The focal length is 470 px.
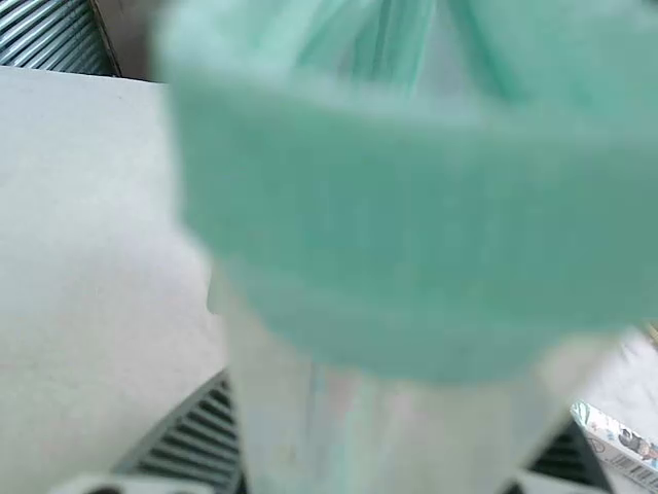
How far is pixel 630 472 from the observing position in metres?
0.22
